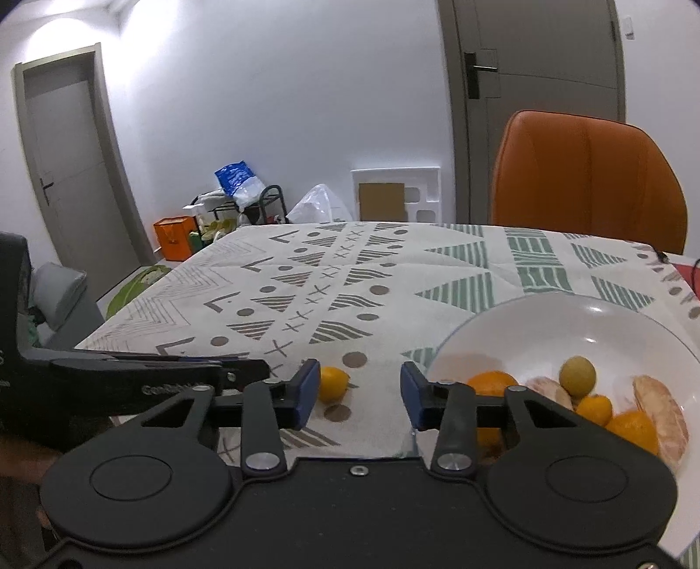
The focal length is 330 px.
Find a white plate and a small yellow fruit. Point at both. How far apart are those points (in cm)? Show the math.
White plate: at (526, 336), depth ≈ 20.4 cm
Small yellow fruit: at (334, 380), depth ≈ 21.0 cm
Offset across the image ≈ 13.5 cm
Depth offset = 21.0 − 20.4 = 0.6 cm
Distance = √(offset across the image² + depth offset²) = √(13.5² + 0.6²) = 13.5 cm
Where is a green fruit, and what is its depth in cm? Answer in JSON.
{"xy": [577, 374], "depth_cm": 16.7}
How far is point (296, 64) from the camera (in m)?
1.415
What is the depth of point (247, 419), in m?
0.072
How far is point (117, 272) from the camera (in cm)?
219.8
